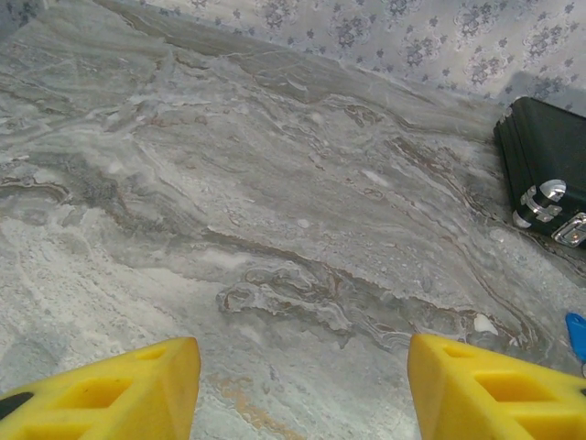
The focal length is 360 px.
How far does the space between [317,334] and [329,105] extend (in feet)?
1.01

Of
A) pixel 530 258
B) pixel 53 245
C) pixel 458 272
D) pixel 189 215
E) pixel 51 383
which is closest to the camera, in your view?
pixel 51 383

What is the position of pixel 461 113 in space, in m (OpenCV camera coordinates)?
(0.248, -0.162, 0.539)

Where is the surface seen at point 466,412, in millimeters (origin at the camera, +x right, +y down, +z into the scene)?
(30, 34, 63)

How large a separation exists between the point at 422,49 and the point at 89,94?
1.559ft

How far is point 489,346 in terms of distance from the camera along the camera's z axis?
294 mm

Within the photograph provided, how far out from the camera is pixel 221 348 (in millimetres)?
244

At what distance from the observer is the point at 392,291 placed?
1.006ft

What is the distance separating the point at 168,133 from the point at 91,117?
3.00 inches

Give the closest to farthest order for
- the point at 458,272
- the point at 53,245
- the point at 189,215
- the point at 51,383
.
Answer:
the point at 51,383 < the point at 53,245 < the point at 189,215 < the point at 458,272

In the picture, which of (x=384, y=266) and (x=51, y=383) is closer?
(x=51, y=383)

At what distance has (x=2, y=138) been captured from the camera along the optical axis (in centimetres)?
31.2

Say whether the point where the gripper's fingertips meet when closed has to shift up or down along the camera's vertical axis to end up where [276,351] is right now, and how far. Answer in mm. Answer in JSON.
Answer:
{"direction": "down", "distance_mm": 57}

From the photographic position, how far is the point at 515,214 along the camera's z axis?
385 millimetres

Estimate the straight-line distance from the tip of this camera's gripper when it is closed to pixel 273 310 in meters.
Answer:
0.18

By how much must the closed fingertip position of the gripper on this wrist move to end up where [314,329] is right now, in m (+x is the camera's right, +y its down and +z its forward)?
(0.011, 0.046, 0.176)

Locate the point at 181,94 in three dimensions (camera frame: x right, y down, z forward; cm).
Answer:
(-13.3, -14.4, 41.0)

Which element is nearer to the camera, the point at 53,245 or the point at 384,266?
the point at 53,245

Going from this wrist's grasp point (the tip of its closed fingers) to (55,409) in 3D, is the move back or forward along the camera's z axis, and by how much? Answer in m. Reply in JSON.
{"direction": "back", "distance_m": 0.032}

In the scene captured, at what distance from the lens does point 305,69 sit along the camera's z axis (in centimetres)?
51.4

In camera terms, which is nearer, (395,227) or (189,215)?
(189,215)

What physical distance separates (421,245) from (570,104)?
0.49 metres

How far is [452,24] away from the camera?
1.741 feet

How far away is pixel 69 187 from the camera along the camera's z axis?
0.30 meters

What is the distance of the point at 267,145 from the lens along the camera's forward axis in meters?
0.39

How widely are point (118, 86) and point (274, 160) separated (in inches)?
7.66
